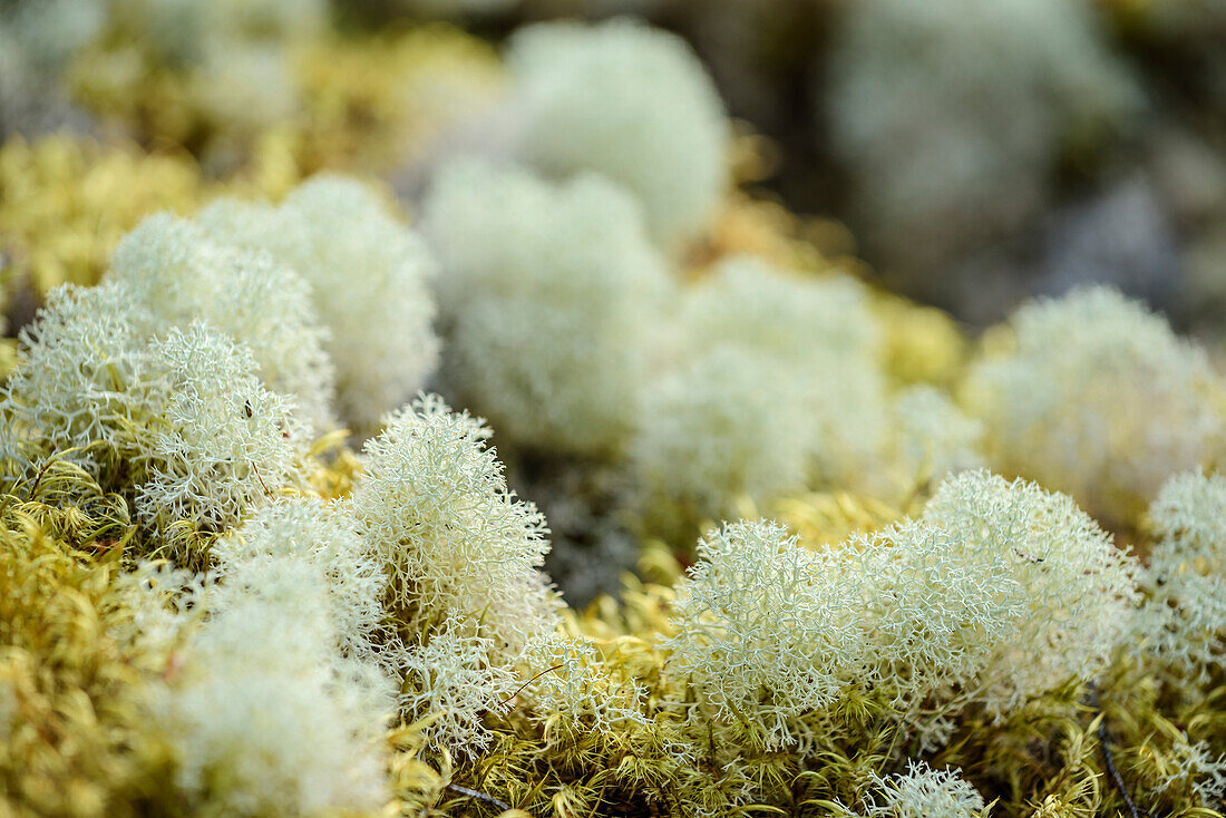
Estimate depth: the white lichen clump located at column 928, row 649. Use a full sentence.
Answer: The distance between the lens and the white lichen clump located at column 928, row 649 is 0.254m.
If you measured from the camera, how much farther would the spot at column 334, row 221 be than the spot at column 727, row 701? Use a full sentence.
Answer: Taking the spot at column 727, row 701 as the reference, the spot at column 334, row 221 is farther away by 0.075m.
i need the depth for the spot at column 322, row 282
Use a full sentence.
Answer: The spot at column 322, row 282 sits 0.322m from the camera.
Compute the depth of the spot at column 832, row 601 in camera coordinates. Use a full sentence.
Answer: The spot at column 832, row 601 has a depth from the camera of 0.257m.
